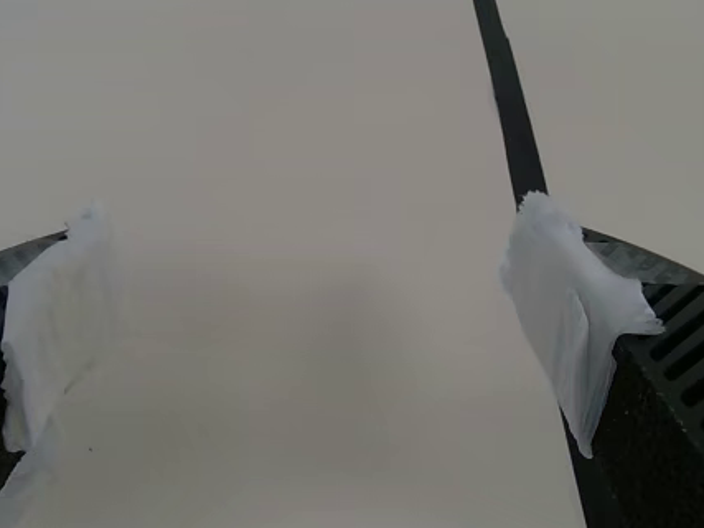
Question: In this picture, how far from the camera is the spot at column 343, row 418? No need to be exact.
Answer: Somewhere near 291 millimetres.

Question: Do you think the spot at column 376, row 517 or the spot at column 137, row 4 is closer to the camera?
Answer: The spot at column 376, row 517 is closer.

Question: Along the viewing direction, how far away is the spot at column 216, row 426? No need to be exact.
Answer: 289 millimetres or so.

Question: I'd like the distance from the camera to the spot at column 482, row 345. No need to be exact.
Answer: 312 millimetres from the camera.

